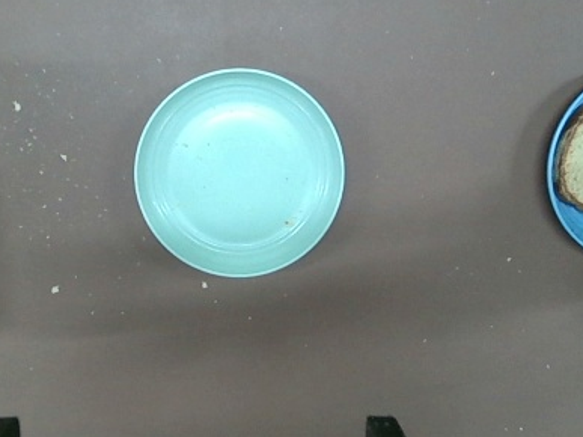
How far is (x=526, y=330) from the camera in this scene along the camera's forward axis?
2.082 ft

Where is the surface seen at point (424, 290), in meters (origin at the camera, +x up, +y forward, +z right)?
(-0.073, 0.614, 0.134)

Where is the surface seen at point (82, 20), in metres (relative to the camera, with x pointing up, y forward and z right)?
(0.186, 0.526, -0.197)

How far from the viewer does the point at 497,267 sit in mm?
618

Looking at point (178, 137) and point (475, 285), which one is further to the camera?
point (475, 285)

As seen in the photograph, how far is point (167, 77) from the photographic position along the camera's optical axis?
0.546m

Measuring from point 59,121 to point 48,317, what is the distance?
19.9cm

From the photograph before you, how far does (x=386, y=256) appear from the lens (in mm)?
603

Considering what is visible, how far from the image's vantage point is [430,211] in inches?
23.58

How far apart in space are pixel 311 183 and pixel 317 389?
22.0 cm

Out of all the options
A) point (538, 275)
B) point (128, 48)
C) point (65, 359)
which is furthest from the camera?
point (538, 275)

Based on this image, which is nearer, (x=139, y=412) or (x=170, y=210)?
(x=170, y=210)

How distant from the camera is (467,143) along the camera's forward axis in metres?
0.591

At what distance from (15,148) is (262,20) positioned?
0.878 feet

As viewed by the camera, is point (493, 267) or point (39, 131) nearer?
point (39, 131)

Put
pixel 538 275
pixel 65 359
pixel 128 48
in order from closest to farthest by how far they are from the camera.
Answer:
1. pixel 128 48
2. pixel 65 359
3. pixel 538 275

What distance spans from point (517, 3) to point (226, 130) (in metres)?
0.301

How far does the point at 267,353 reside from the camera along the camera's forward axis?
0.607 m

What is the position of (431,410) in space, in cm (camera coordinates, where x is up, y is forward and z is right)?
(-20.4, 64.0, 14.7)

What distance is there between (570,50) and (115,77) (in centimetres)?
43.8

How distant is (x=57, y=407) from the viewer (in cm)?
59.3

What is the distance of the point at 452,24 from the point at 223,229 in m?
0.294

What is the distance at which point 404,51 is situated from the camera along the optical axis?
567 millimetres
